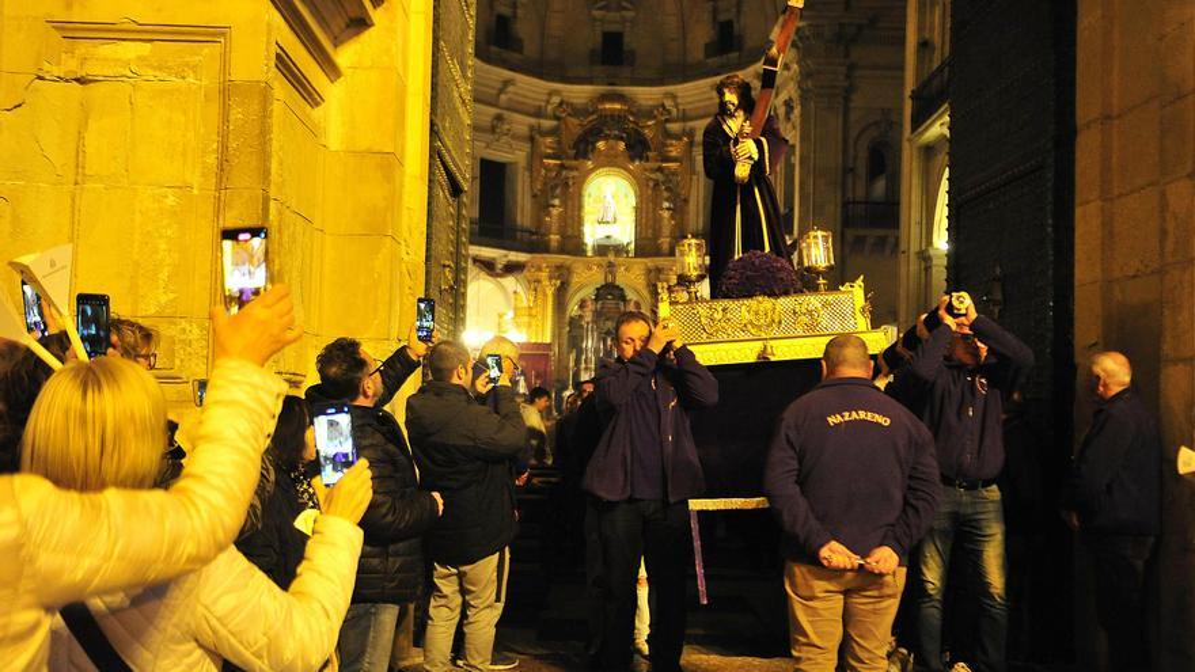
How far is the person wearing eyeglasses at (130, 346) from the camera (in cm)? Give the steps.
Edges: (110, 331), (156, 352)
Actual size ~ 18.2 cm
Size in pixels = sqrt((156 - 110)**2 + (352 - 331)**2) = 51 px
Focal length ~ 1080 px
Distance from the camera = focal length * actual size / size in pixels = 1080 * 18.2 / 51 = 385.4 cm
